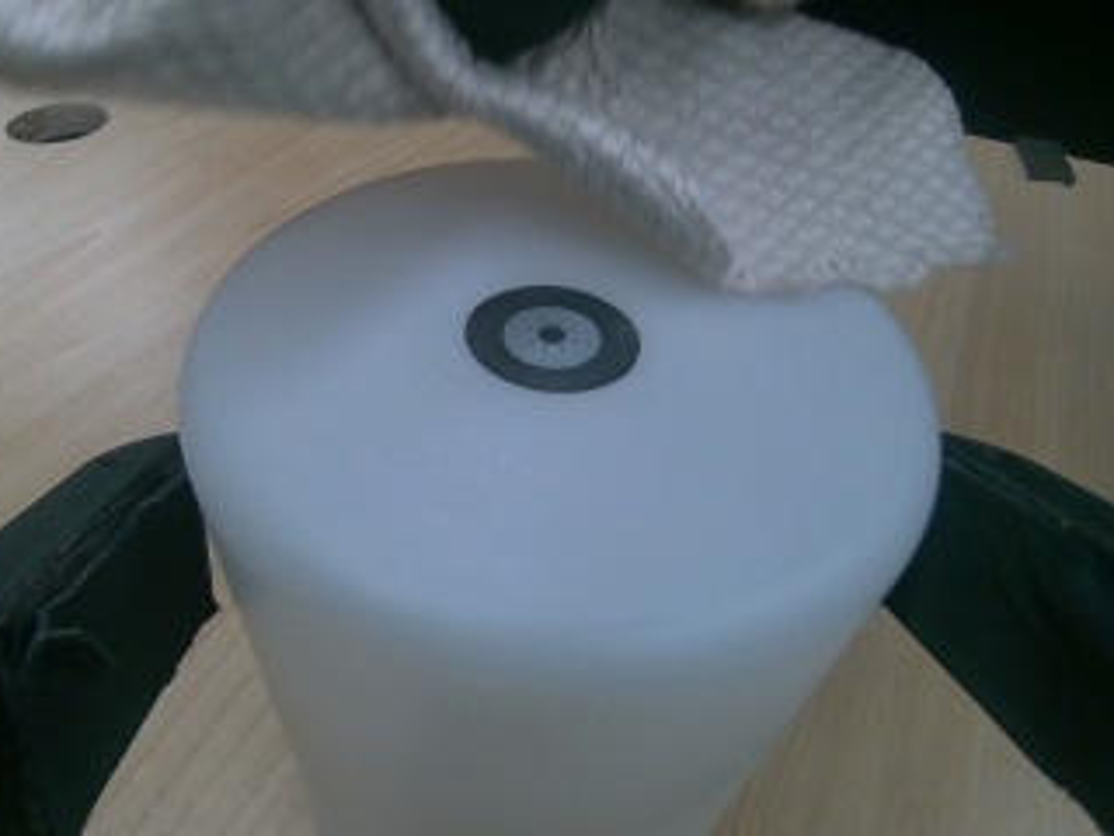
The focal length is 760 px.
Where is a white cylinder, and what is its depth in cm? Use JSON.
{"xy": [569, 489], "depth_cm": 6.4}
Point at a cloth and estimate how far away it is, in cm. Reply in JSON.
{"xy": [764, 130], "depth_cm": 9.7}
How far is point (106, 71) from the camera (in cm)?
7.4
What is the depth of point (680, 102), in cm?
9.4
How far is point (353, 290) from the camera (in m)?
0.080
